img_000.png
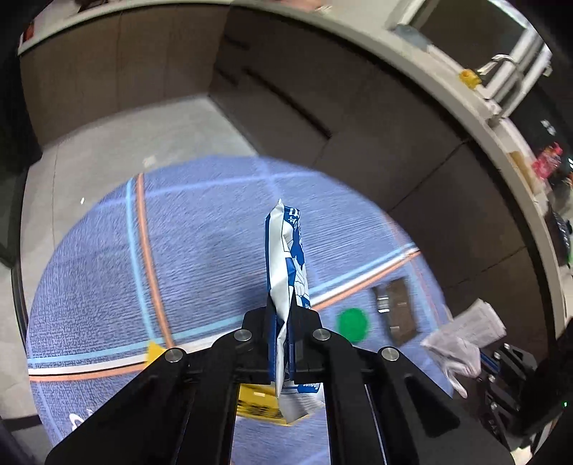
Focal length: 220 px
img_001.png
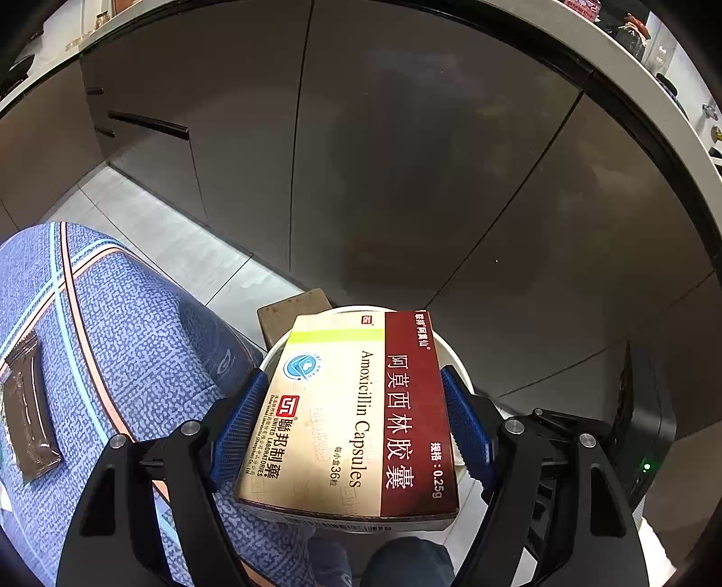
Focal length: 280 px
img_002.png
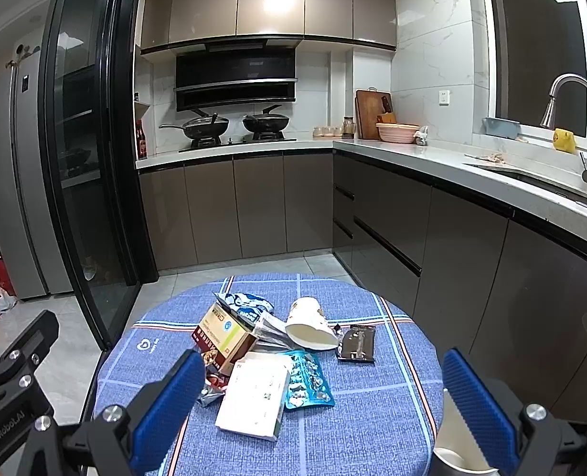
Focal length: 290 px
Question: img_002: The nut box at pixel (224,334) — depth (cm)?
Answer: 40.4

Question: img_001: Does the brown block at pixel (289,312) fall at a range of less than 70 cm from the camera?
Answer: Yes.

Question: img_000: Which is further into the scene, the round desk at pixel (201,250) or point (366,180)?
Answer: point (366,180)

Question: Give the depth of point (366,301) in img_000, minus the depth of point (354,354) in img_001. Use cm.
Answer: 11.0

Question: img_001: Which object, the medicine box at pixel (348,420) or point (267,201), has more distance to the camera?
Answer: point (267,201)

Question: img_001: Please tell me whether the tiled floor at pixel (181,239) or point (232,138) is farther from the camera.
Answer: tiled floor at pixel (181,239)

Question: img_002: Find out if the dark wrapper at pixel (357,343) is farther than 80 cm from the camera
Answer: No.

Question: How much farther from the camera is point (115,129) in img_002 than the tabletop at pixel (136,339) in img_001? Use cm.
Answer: 131.7

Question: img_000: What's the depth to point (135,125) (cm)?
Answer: 93.4

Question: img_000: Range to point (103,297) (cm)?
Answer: 14.4

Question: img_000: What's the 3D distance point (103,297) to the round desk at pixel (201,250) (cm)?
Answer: 10.8

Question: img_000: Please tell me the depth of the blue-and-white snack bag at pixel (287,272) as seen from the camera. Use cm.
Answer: 12.3

